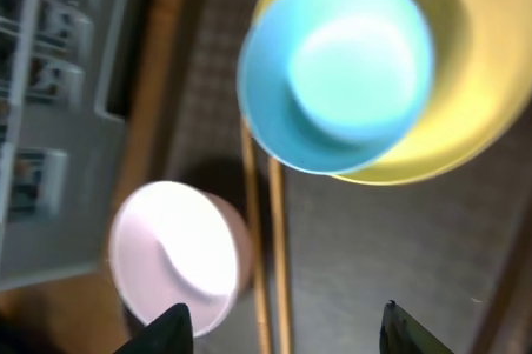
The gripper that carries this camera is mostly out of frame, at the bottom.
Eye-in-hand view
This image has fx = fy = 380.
Move the jaws to point at the blue bowl located at (336, 64): how far each way? (in cm) Number only. Positive means right and down.
[3.7, -4.5]

What's the left/right, up/down, in/out move that gets the jaws onto the yellow plate located at (492, 22)? (in cm) Number only. Positive means right and down and forward.
[12.8, -7.2, 18.3]

Does the TCP fall short of the blue bowl located at (336, 64) after 30 cm along its heading? Return a boolean.
false

